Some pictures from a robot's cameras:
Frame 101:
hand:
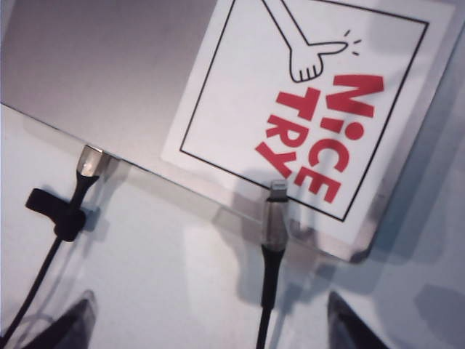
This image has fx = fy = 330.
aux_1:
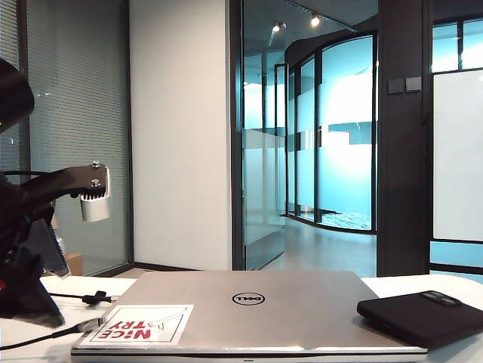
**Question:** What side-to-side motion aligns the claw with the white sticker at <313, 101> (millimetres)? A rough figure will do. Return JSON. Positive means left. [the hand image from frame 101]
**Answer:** {"left_mm": -38}

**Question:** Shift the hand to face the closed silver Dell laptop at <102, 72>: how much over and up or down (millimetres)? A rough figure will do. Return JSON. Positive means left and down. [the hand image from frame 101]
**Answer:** {"left_mm": 61, "down_mm": -44}

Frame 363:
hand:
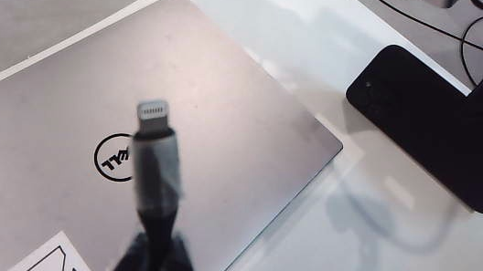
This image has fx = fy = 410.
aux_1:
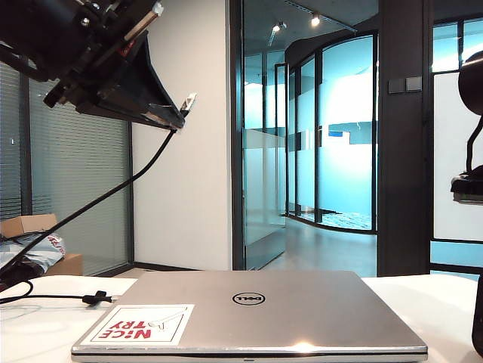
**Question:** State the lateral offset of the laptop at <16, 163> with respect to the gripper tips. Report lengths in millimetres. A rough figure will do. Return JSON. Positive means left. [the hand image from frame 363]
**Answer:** {"left_mm": 126}

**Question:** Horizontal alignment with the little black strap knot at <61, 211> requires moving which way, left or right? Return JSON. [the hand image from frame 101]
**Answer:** {"answer": "left"}

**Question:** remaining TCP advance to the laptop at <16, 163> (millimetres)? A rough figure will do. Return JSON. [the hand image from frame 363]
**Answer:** {"answer_mm": 174}

